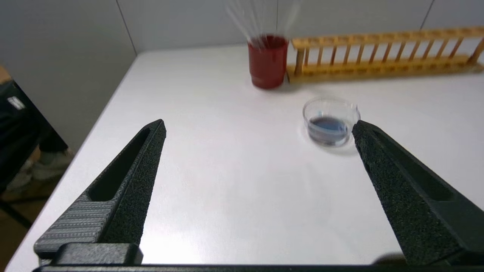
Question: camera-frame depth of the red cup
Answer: Measured from the camera, the red cup is 18.3 in away.

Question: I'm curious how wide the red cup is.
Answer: In reality, the red cup is 2.9 in wide.

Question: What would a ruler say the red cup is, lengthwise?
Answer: End to end, the red cup spans about 4.4 in.

